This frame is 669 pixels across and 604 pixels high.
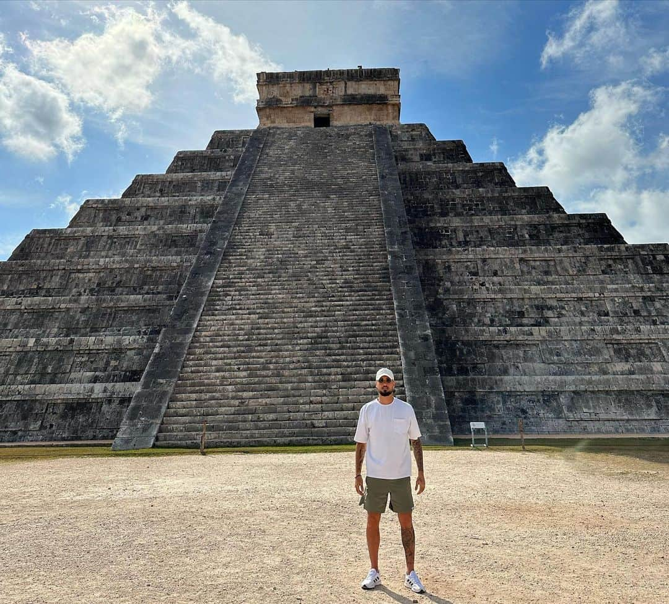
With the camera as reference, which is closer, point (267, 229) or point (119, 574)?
point (119, 574)

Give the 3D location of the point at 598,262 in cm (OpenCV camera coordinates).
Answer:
(810, -121, 1498)

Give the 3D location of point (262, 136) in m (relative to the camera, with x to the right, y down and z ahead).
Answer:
(-3.44, -7.90, 23.30)

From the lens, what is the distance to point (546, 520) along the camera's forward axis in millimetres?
5199

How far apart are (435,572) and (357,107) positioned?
2497 cm

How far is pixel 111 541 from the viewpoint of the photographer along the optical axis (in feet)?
15.4

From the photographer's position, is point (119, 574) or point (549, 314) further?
point (549, 314)

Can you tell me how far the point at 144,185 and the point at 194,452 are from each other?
13521 millimetres

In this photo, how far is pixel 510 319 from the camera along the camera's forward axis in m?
13.7

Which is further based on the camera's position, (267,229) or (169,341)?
(267,229)

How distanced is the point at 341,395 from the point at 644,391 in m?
7.52

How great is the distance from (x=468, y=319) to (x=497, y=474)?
699cm

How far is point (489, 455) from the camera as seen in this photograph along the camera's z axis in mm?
8758

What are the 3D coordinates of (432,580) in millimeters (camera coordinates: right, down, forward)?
(758, 2146, 3775)

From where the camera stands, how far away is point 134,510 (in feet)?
18.7

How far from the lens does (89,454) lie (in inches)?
375

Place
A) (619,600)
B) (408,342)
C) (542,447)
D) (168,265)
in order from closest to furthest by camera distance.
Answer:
1. (619,600)
2. (542,447)
3. (408,342)
4. (168,265)

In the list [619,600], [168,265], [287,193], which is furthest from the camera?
[287,193]

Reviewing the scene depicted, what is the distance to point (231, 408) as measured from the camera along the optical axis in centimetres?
1078

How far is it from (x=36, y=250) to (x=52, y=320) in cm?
407

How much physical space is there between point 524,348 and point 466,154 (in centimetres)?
1155

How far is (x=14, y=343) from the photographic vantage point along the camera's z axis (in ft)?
44.5

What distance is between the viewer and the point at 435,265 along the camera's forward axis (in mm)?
15305
